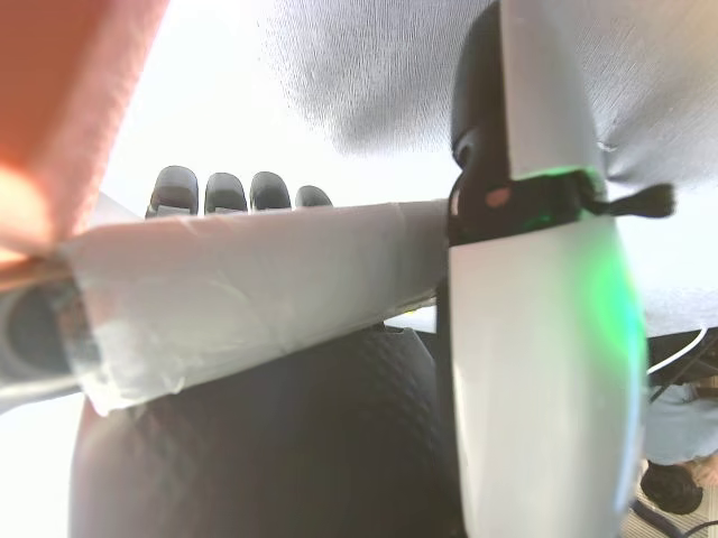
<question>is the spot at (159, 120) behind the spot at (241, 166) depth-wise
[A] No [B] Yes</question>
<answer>[A]</answer>
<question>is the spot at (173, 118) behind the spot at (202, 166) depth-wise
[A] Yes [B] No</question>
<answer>[B]</answer>
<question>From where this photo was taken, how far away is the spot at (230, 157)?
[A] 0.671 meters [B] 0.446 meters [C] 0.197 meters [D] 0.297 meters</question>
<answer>[C]</answer>
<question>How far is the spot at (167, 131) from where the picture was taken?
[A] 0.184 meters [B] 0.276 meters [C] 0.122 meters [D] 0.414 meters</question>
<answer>[A]</answer>
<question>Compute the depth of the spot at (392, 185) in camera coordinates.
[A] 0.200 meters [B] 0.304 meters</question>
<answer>[A]</answer>
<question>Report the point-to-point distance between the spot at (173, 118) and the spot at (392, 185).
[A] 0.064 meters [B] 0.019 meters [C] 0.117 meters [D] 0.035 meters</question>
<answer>[C]</answer>
